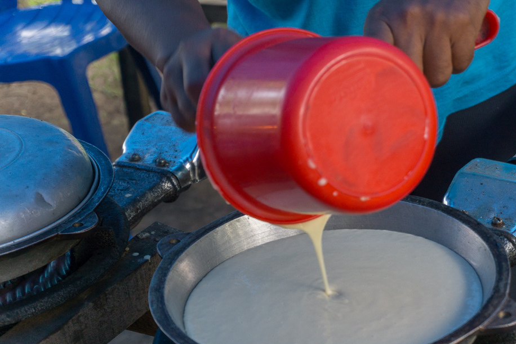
Q1. Do you know how wide the red plastic bucket is (cm)?
A1. Roughly 15.9 cm

